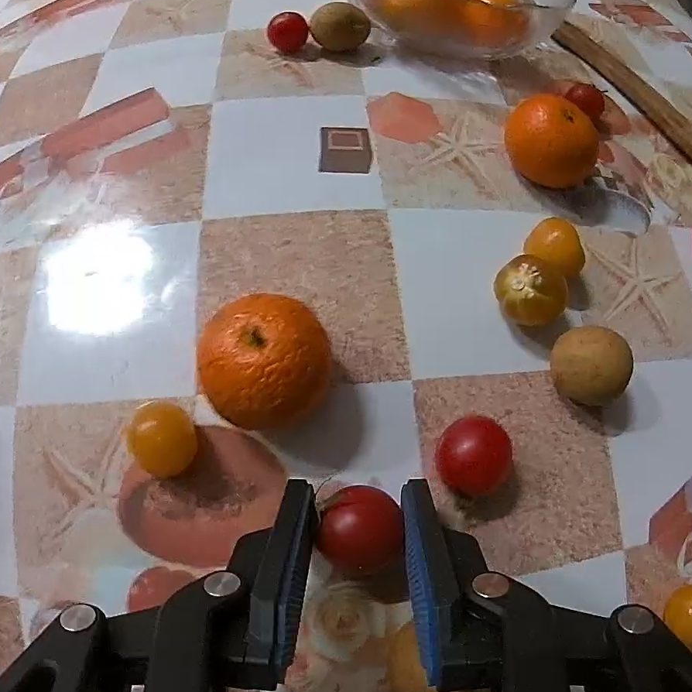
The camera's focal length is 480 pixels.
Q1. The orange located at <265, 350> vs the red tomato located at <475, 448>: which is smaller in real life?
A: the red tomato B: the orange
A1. A: the red tomato

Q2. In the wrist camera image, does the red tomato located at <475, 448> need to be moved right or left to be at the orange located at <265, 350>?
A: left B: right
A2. A: left

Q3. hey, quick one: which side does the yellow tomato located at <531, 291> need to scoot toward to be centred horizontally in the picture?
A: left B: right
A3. A: left

